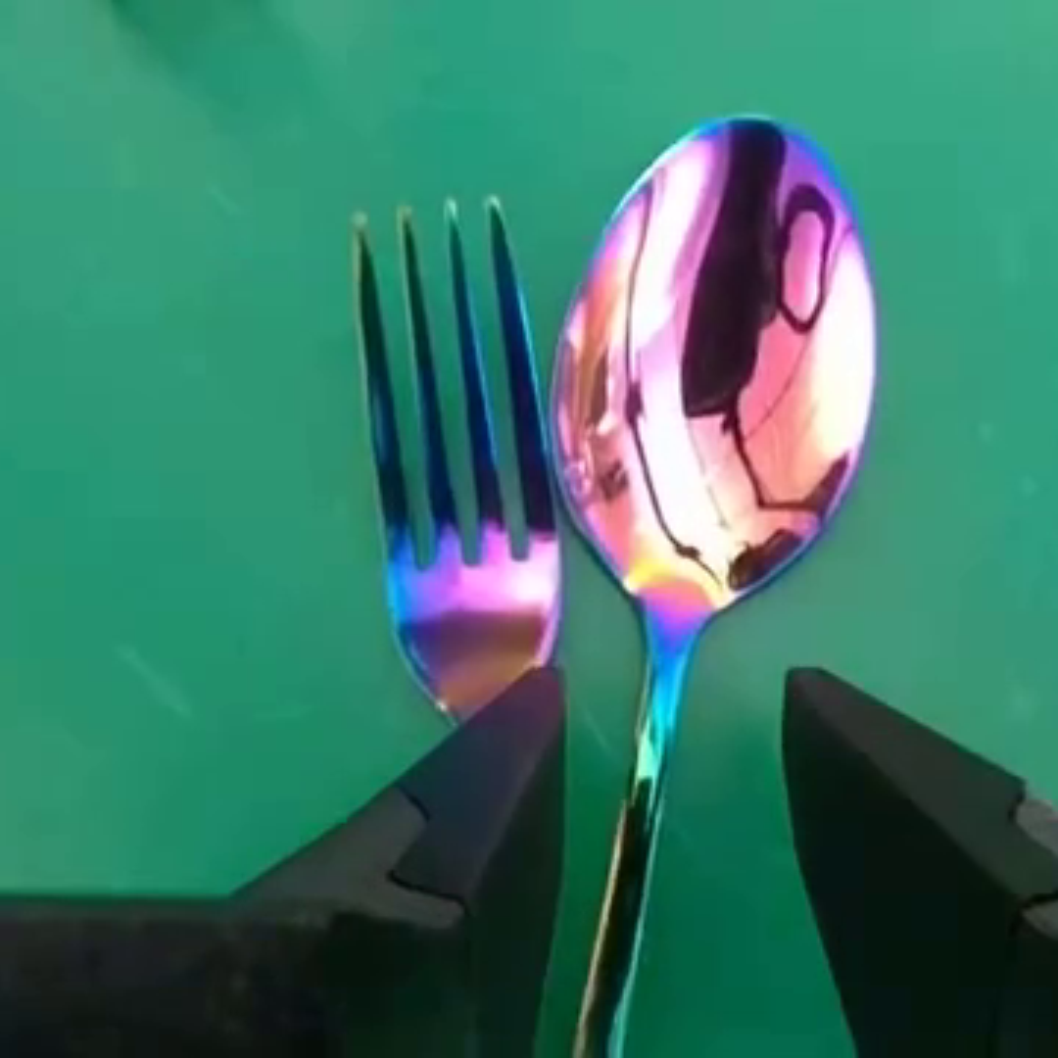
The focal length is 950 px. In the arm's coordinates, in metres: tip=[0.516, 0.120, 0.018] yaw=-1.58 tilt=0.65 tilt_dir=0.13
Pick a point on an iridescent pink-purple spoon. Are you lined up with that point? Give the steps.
Iridescent pink-purple spoon: pixel (715, 324)
Going straight down, the gripper lands at: (682, 702)
Error right in the image: about 0.006 m
Error up in the image: about 0.046 m
Image right, in the arm's axes = (cos(yaw), sin(yaw)) = (cos(-1.58), sin(-1.58)) = (-0.009, -1.000)
Image up, in the arm's axes = (-sin(yaw), cos(yaw)) = (1.000, -0.009)
Move = error right * image right + error up * image up = 0.006 * (-0.009, -1.000) + 0.046 * (1.000, -0.009) = (0.046, -0.006) m
Goal = tip + move = (0.516, 0.120) + (0.046, -0.006) = (0.562, 0.114) m
Distance to move = sqrt(0.046^2 + (-0.006)^2) = 0.046 m
Lined up (within 0.02 m)? 0.046 >= 0.02, so no
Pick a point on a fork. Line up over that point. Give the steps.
Fork: pixel (477, 601)
Going straight down, the gripper lands at: (682, 702)
Error right in the image: about -0.026 m
Error up in the image: about 0.013 m
Image right, in the arm's axes = (cos(yaw), sin(yaw)) = (cos(-1.58), sin(-1.58)) = (-0.009, -1.000)
Image up, in the arm's axes = (-sin(yaw), cos(yaw)) = (1.000, -0.009)
Move = error right * image right + error up * image up = -0.026 * (-0.009, -1.000) + 0.013 * (1.000, -0.009) = (0.013, 0.026) m
Goal = tip + move = (0.516, 0.120) + (0.013, 0.026) = (0.529, 0.146) m
Distance to move = sqrt(0.013^2 + 0.026^2) = 0.029 m
Already lined up (within 0.02 m)? 0.029 >= 0.02, so no
